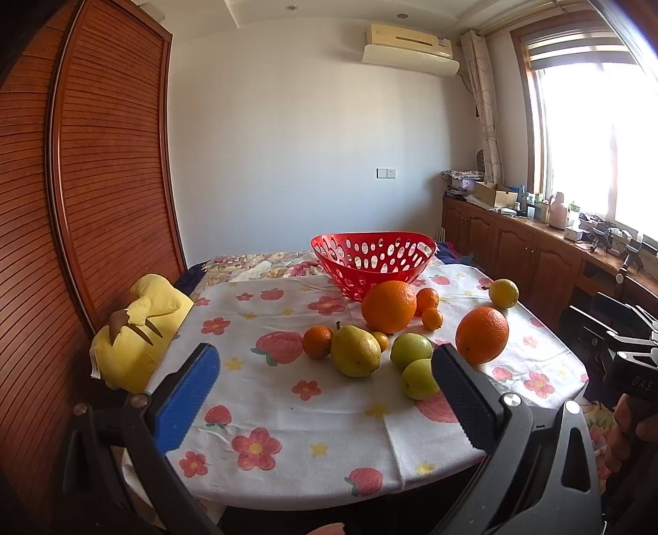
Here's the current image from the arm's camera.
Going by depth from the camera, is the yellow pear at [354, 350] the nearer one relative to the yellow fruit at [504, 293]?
yes
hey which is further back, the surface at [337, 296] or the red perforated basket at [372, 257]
the red perforated basket at [372, 257]
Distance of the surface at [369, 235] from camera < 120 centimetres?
yes
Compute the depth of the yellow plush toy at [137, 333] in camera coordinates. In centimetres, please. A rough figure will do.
~46 centimetres
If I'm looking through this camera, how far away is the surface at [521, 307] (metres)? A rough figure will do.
~0.40 metres
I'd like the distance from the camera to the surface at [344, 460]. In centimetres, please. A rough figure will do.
~20 centimetres
